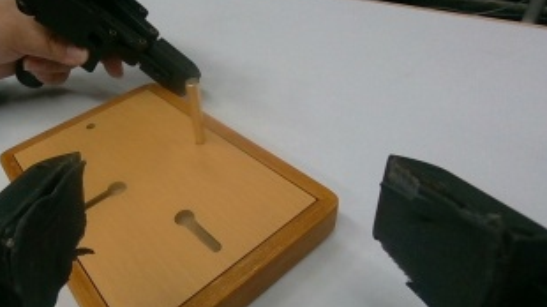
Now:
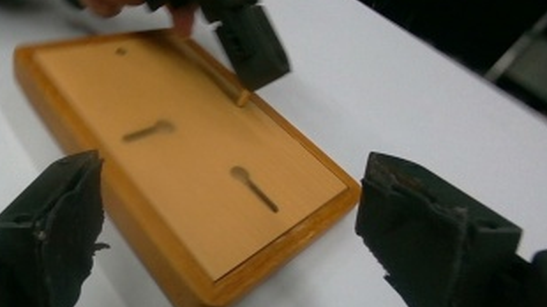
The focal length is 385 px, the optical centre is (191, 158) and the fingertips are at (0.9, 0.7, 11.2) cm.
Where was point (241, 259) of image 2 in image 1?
out of view
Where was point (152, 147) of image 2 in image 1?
[100, 212]
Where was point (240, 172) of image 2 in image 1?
[187, 215]
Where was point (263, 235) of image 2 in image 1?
[197, 280]
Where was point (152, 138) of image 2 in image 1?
[102, 203]
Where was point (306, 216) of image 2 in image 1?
[253, 247]
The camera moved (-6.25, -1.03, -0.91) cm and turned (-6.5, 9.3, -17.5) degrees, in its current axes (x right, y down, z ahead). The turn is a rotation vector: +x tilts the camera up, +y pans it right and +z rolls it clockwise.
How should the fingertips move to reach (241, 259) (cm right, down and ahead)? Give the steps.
Same point in image 1: out of view, so can't triangulate
Estimated depth ~ 16.0 cm
Right of the camera = (x - centre x) * depth / focal length = (241 - 191) * 16.0 / 385 = 2.1 cm
Down from the camera = (y - centre y) * depth / focal length = (259 - 158) * 16.0 / 385 = 4.2 cm
Offset = (right, down, depth) - fingertips = (2.1, 4.2, 16.0) - (0.9, 0.7, 11.2) = (1.2, 3.5, 4.8) cm
Between the fingers? no
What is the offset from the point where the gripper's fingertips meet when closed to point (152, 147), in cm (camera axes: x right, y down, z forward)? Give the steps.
Same point in image 1: (100, 212)
Lens distortion: small
With the camera's turn undone = (100, 212) rotated by (6.5, -9.3, 17.5) degrees = (26, 129)
Disparity in x = 26 - 152 = -126 px
Pixels from centre = 26 - 191 = -165 px
Depth = (focal length * move right - pixels from centre * move ahead) / disparity = (385 * (-6.25) - (-165) * (-0.91)) / (-126) = (-2406.25 - 150.15) / (-126) = -2556.4 / (-126) = 20.3 cm
Right of the camera = (x - centre x) * depth / focal length = (152 - 191) * 20.3 / 385 = -2.1 cm
Down from the camera = (y - centre y) * depth / focal length = (147 - 158) * 20.3 / 385 = -0.6 cm
Offset = (right, down, depth) - fingertips = (-2.1, -0.6, 20.3) - (0.9, 0.7, 11.2) = (-3.0, -1.3, 9.1) cm
Between the fingers? no
